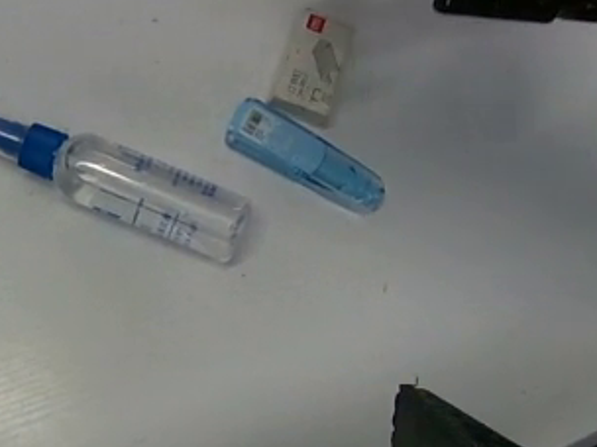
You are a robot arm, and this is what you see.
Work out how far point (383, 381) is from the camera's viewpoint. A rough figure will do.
38 cm
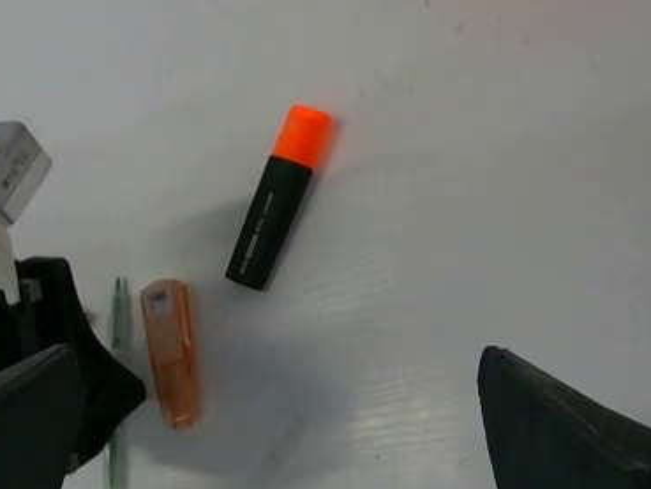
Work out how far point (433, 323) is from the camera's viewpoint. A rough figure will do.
35 cm
